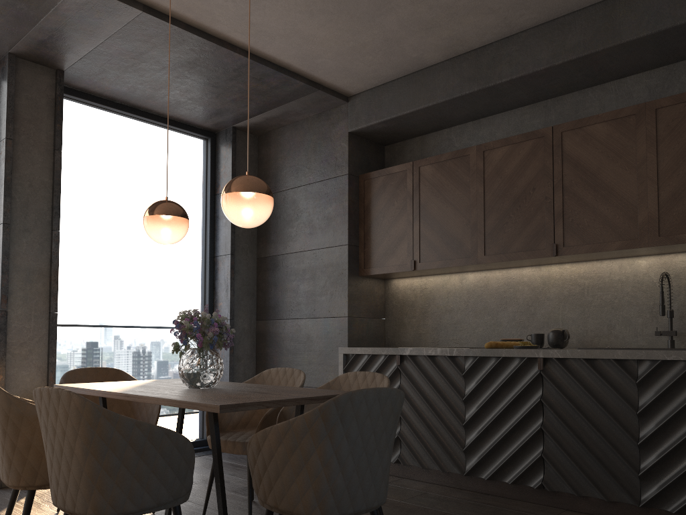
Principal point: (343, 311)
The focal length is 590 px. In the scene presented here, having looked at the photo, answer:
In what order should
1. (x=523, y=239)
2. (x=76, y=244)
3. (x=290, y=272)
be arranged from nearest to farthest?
(x=523, y=239)
(x=76, y=244)
(x=290, y=272)

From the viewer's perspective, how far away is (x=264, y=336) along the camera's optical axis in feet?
18.4

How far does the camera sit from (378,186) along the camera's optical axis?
4899mm

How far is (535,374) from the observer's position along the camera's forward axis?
3.66 metres

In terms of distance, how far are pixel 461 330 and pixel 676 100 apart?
83.5 inches

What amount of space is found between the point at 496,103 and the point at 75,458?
373 centimetres

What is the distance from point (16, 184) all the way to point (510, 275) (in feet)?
11.9

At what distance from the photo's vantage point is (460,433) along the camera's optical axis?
4.03 m

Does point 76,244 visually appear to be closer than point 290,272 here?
Yes

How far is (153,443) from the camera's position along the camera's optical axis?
2.06m

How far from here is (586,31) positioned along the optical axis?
363 centimetres

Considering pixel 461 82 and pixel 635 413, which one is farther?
pixel 461 82

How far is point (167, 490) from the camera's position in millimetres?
2133

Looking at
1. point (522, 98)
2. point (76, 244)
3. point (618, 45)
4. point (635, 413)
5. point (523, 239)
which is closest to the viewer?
point (635, 413)

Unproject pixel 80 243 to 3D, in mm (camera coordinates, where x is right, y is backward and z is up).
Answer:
(-2105, -4749, 546)

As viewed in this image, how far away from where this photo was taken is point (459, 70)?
167 inches

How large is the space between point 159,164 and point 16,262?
5.37ft

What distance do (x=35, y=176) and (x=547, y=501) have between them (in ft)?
13.5

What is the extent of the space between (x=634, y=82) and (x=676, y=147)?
2.49ft

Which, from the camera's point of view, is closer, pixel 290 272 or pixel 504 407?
pixel 504 407

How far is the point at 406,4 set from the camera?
3617 millimetres

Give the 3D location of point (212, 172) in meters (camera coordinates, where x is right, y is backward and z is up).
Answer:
(-1.25, -5.66, 1.34)

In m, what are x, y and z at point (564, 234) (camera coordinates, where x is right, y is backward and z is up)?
(1.43, -3.82, 0.50)
